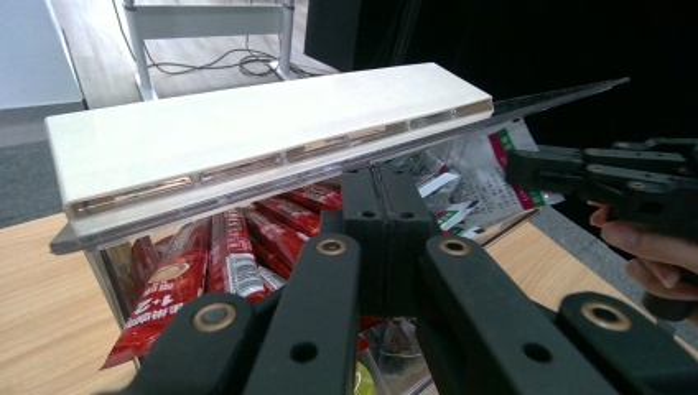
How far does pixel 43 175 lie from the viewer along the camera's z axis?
1237 millimetres

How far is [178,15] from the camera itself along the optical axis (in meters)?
1.612

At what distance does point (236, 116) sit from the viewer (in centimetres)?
19.3

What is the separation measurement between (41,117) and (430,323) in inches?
73.86

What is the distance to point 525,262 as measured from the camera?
0.515 metres

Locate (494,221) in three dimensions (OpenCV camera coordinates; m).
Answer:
(0.101, 0.016, 0.247)

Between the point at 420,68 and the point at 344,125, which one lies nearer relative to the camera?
the point at 344,125

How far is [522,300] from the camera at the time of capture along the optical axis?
60 mm

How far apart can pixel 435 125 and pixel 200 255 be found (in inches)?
6.66

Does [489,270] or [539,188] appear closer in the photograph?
[489,270]

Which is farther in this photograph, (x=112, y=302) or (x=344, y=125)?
(x=344, y=125)

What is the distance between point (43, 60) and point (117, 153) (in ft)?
5.566

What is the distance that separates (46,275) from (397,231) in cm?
43.0

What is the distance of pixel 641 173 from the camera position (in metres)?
0.198

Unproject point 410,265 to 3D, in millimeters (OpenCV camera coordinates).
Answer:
(16, 17, 91)

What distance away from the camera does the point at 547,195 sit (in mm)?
229

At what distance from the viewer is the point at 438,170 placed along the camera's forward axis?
0.253 metres

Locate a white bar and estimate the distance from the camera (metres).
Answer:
(249,134), 0.183 metres
